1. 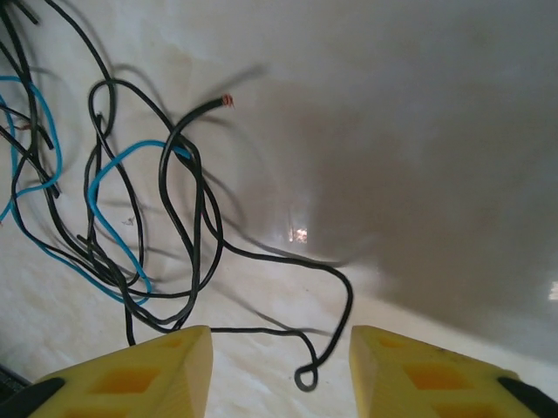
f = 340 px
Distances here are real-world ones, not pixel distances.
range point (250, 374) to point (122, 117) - 0.117 metres
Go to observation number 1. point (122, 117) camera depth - 0.129 metres
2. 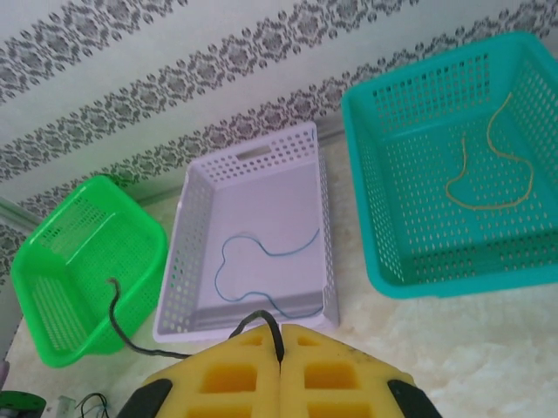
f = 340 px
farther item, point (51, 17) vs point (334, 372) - point (51, 17)
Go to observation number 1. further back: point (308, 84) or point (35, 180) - point (35, 180)
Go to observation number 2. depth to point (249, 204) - 0.641 metres
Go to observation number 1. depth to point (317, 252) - 0.110 metres
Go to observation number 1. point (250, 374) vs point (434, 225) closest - point (434, 225)
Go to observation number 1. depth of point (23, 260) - 0.209 metres
